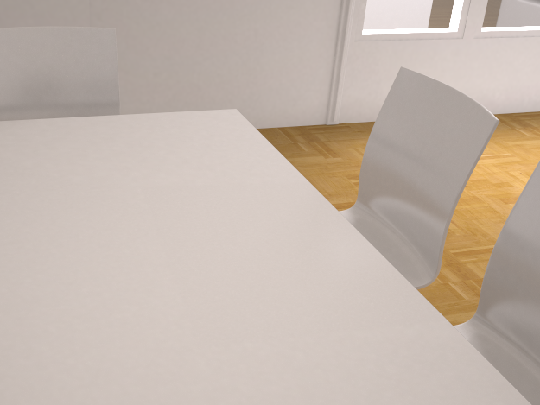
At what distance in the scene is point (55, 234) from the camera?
65.1 inches

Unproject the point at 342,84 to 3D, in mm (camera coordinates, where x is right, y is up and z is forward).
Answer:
(418, 685, 4523)

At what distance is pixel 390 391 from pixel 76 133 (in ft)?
4.29

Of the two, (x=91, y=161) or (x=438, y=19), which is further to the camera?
(x=438, y=19)

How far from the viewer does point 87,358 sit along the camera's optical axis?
1275 mm

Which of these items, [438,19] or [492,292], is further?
[438,19]

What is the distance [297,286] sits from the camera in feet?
5.09

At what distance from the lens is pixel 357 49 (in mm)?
4482

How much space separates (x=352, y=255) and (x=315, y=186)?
2115 mm

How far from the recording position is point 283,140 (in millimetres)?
4325

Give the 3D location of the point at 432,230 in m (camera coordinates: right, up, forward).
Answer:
(0.44, -0.08, 2.13)

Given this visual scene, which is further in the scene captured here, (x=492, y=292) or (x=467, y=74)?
(x=467, y=74)

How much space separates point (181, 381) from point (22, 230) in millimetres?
616

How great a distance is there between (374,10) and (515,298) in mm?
2943

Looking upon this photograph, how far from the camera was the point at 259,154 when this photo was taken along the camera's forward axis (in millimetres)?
2176

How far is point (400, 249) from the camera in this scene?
7.50 feet

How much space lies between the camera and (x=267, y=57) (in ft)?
14.1

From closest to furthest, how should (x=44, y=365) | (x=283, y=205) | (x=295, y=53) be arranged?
(x=44, y=365) < (x=283, y=205) < (x=295, y=53)

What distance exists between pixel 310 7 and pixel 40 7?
1.48 metres

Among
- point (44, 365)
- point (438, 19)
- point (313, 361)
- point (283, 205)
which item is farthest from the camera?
point (438, 19)

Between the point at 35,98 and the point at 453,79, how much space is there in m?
3.04

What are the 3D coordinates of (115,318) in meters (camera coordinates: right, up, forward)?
(-0.29, -0.21, 1.39)

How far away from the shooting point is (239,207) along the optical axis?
1853 millimetres
